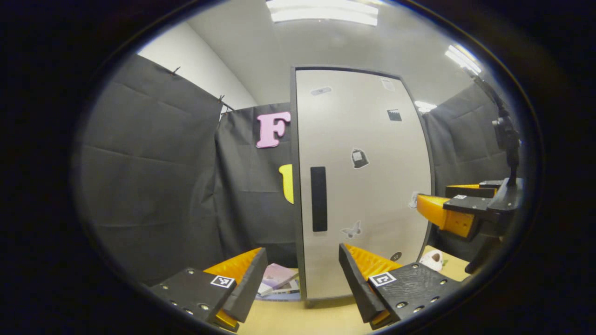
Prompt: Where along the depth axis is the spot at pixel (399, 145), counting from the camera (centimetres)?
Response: 31.4 centimetres

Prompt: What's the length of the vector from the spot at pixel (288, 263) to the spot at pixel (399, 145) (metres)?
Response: 1.069 metres

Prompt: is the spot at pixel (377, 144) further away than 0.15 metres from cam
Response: yes

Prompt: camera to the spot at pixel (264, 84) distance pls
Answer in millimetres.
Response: 2564 millimetres

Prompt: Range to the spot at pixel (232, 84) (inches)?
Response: 80.9 inches

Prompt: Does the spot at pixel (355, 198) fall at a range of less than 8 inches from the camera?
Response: no

